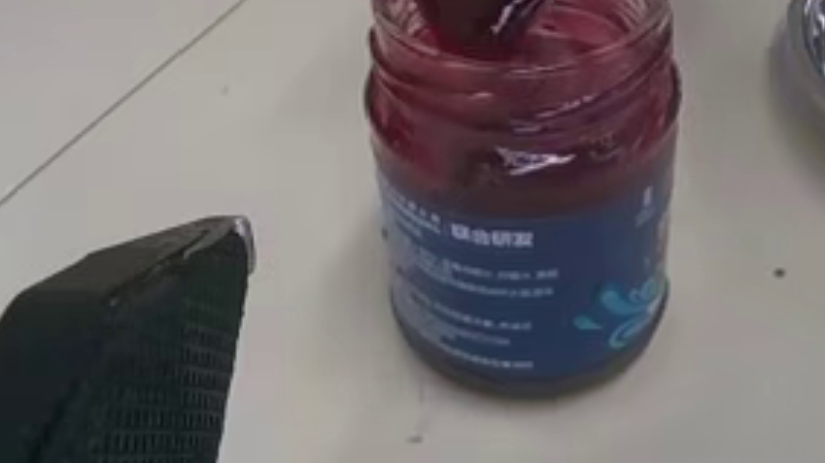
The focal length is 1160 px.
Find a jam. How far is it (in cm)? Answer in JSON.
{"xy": [526, 158], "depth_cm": 19.3}
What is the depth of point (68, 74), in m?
0.32
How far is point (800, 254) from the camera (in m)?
0.26
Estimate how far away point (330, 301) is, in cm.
25.3
